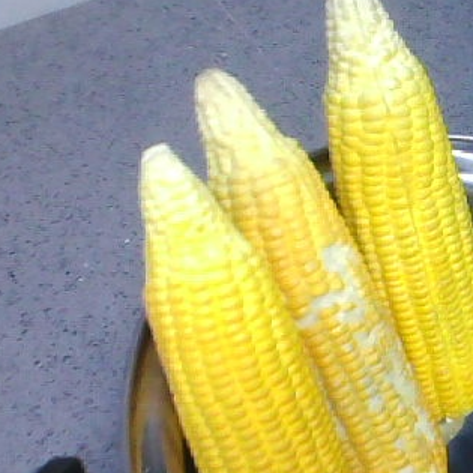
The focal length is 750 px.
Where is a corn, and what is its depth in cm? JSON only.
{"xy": [247, 389], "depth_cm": 22.7}
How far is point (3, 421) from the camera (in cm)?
37.4
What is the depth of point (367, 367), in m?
0.268
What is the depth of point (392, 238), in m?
0.272
